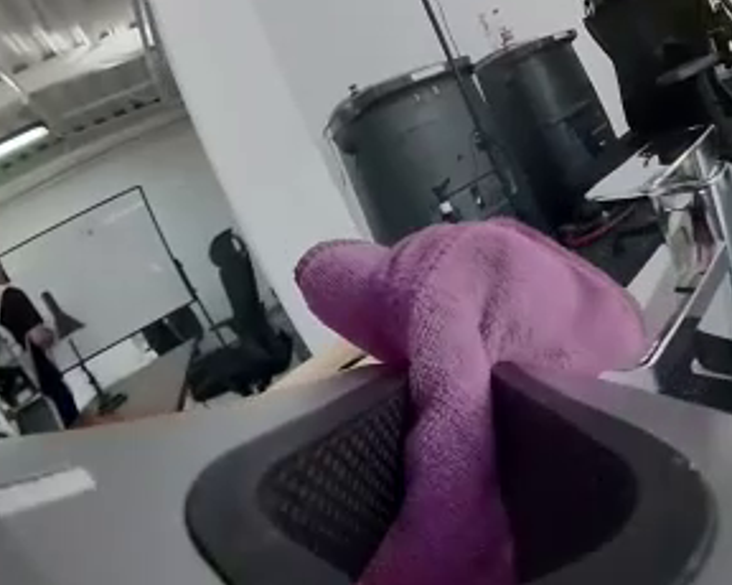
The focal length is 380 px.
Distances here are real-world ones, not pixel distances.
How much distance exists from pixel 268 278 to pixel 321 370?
44.2 centimetres

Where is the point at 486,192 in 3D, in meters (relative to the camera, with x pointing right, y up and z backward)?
(0.415, 0.338, -1.256)

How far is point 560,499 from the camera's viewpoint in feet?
0.286

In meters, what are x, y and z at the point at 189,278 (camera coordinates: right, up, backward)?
(-1.441, 0.066, -3.183)

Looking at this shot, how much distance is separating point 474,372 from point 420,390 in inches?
0.61

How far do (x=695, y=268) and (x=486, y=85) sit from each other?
69.39 inches

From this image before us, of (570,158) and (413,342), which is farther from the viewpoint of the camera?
(570,158)

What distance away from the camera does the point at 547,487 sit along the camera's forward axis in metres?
0.092

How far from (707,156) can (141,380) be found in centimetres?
204.1

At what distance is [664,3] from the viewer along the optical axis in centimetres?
76.2

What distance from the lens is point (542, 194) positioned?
164.1 centimetres

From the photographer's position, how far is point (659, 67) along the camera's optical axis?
919 millimetres

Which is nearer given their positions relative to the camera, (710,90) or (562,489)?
(562,489)

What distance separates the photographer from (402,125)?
114.9cm

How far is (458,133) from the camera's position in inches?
47.10

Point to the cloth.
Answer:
[463, 296]

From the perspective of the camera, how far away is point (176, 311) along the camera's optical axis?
2.840 m

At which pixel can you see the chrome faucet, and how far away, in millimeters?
[712, 275], 164 millimeters

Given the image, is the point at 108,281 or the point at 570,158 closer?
the point at 570,158
